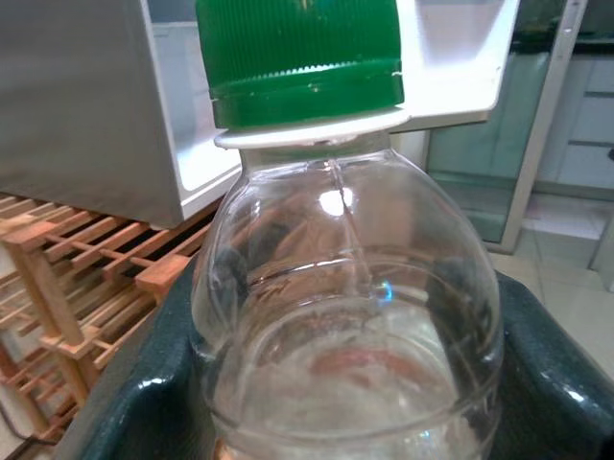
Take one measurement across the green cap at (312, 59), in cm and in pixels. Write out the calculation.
Physical size ≈ 3.2 cm
Edges: (205, 65), (399, 55)
Apparent size = √((399 − 205)² + (65 − 55)²) = 194 px
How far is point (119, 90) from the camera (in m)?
0.422
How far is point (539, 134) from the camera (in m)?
1.317
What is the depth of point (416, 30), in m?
0.710
